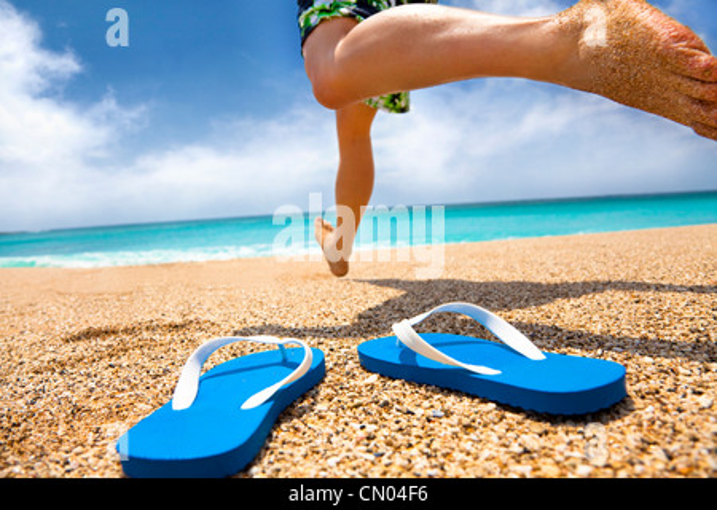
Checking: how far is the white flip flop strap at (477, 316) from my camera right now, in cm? The camera is 50.6 centimeters from the white flip flop strap at (477, 316).
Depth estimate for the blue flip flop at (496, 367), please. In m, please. The depth is 0.443 meters.
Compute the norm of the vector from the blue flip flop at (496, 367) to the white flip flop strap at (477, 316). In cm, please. It's about 7.4 centimeters.
